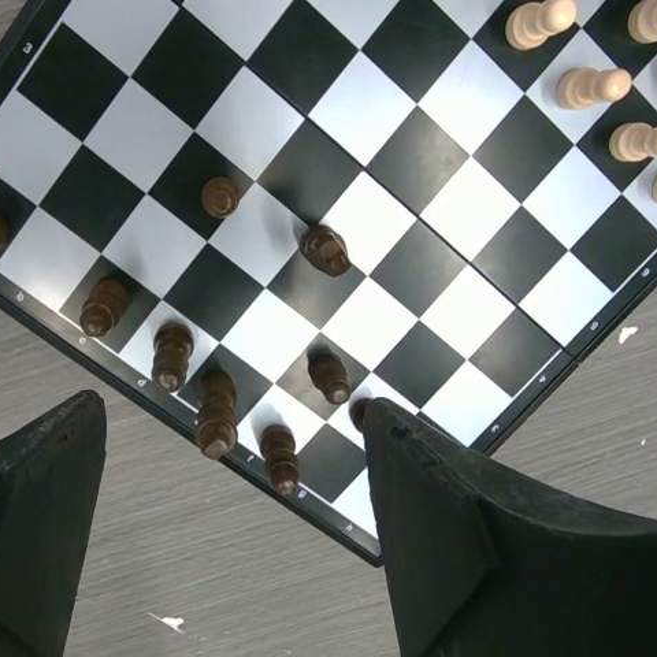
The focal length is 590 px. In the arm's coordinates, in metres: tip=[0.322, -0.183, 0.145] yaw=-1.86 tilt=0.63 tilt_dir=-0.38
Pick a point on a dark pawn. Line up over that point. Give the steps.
Dark pawn: pixel (107, 304)
Where the gripper would land: (218, 311)
Error right in the picture ~ -0.044 m
Error up in the picture ~ 0.009 m
Picture right, in the arm's axes = (cos(yaw), sin(yaw)) = (cos(-1.86), sin(-1.86)) = (-0.285, -0.958)
Picture up, in the arm's axes = (-sin(yaw), cos(yaw)) = (0.958, -0.285)
Move = error right * picture right + error up * picture up = -0.044 * (-0.285, -0.958) + 0.009 * (0.958, -0.285) = (0.021, 0.040) m
Target = tip + move = (0.322, -0.183) + (0.021, 0.040) = (0.343, -0.143) m
Length of the move = sqrt(0.021**2 + 0.040**2) = 0.045 m
Lined up to begin with (within 0.02 m)? 0.045 >= 0.02, so no
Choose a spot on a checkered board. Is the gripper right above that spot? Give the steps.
Checkered board: pixel (381, 123)
Where the gripper would land: (218, 311)
Error right in the picture ~ 0.065 m
Error up in the picture ~ 0.078 m
Picture right, in the arm's axes = (cos(yaw), sin(yaw)) = (cos(-1.86), sin(-1.86)) = (-0.285, -0.958)
Picture up, in the arm's axes = (-sin(yaw), cos(yaw)) = (0.958, -0.285)
Move = error right * picture right + error up * picture up = 0.065 * (-0.285, -0.958) + 0.078 * (0.958, -0.285) = (0.056, -0.084) m
Target = tip + move = (0.322, -0.183) + (0.056, -0.084) = (0.378, -0.267) m
Length of the move = sqrt(0.056**2 + (-0.084)**2) = 0.101 m
Lined up (within 0.02 m)? 0.101 >= 0.02, so no
